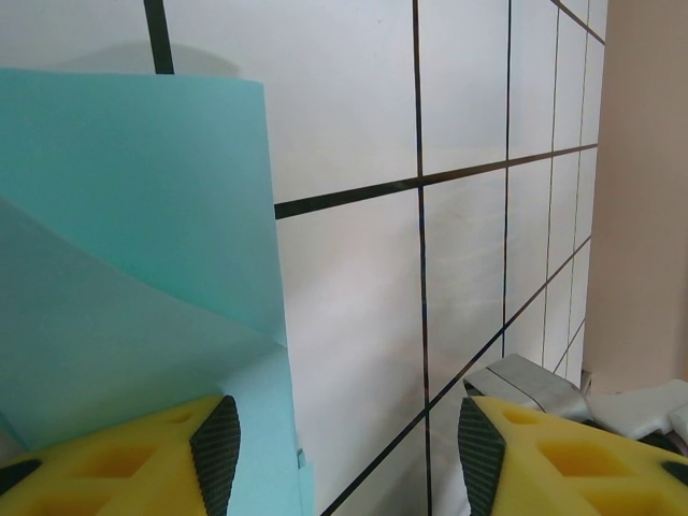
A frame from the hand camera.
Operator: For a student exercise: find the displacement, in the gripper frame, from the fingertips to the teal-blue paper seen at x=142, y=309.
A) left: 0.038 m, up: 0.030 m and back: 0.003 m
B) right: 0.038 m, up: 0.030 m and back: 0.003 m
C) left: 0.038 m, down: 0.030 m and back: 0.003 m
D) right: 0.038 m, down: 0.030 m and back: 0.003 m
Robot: A)
